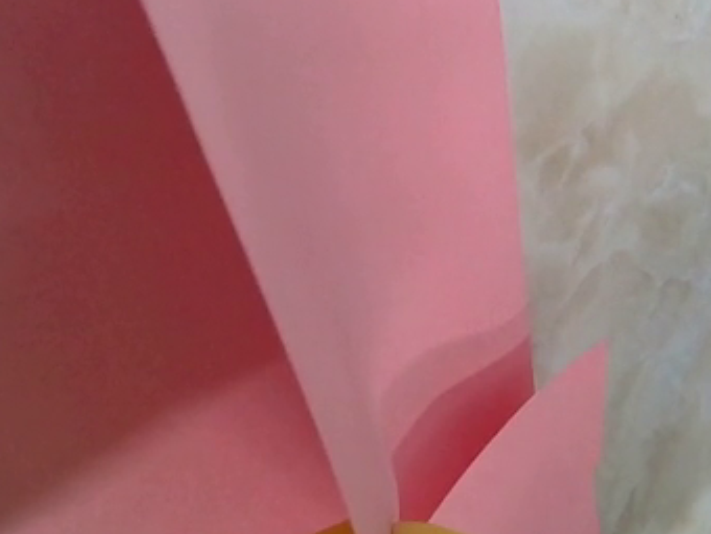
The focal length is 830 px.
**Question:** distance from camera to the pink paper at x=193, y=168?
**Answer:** 9.6 centimeters

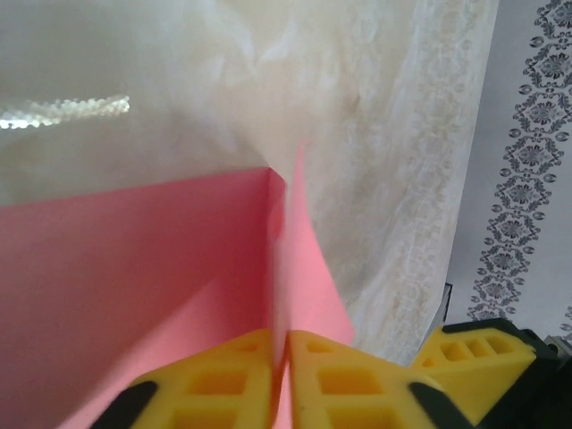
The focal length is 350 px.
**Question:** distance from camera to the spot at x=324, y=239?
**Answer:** 16.7 centimeters

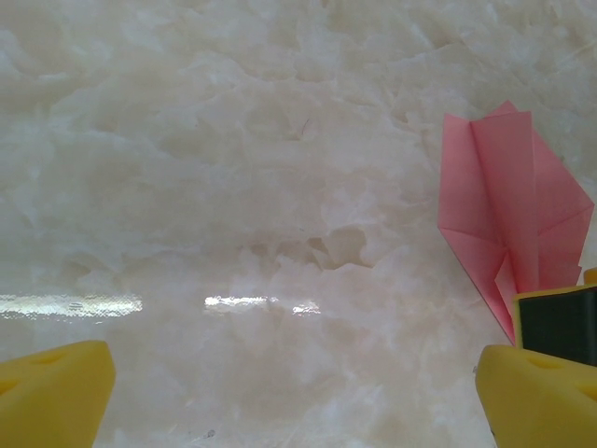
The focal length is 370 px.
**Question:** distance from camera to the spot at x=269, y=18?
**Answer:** 24.6 centimeters

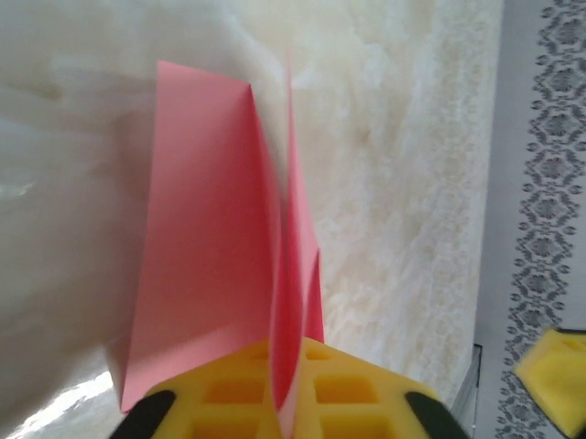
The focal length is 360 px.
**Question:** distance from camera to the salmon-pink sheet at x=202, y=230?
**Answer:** 11.1 centimeters

